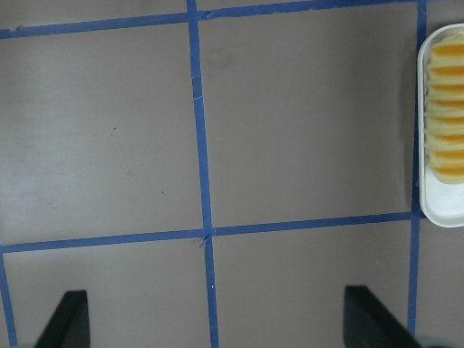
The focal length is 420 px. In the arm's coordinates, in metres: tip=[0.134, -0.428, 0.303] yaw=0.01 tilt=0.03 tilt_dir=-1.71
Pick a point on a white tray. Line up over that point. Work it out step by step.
White tray: at (445, 202)
Spot straight below the gripper: (194, 159)
Error right in the picture ≈ 0.282 m
Error up in the picture ≈ -0.055 m
Picture right, in the arm's axes = (cos(yaw), sin(yaw)) = (cos(0.01), sin(0.01)) = (1.000, 0.010)
Picture up, in the arm's axes = (-sin(yaw), cos(yaw)) = (-0.010, 1.000)
Move = error right × picture right + error up × picture up = 0.282 × (1.000, 0.010) + (-0.055) × (-0.010, 1.000) = (0.283, -0.052) m
Target = tip + move = (0.134, -0.428) + (0.283, -0.052) = (0.417, -0.480) m
Distance to move = √(0.283² + (-0.052)²) = 0.288 m
Already lined up (within 0.02 m)? 0.288 ≥ 0.02, so no
